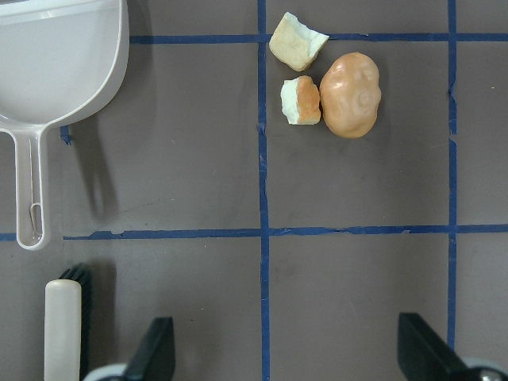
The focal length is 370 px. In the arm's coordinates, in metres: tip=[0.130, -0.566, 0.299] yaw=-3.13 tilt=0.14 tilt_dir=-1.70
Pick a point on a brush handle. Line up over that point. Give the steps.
Brush handle: at (62, 319)
Spot straight below the gripper: (261, 243)
Offset right in the image ≈ -0.224 m
Offset up in the image ≈ -0.073 m
Image right, in the arm's axes = (cos(yaw), sin(yaw)) = (cos(-3.13), sin(-3.13)) = (-1.000, -0.012)
Image up, in the arm's axes = (-sin(yaw), cos(yaw)) = (0.012, -1.000)
Move = offset right × image right + offset up × image up = -0.224 × (-1.000, -0.012) + (-0.073) × (0.012, -1.000) = (0.223, 0.076) m
Goal = tip + move = (0.130, -0.566) + (0.223, 0.076) = (0.353, -0.490) m
Distance to move = √(0.223² + 0.076²) = 0.236 m
Lined up already (within 0.02 m)? 0.236 ≥ 0.02, so no
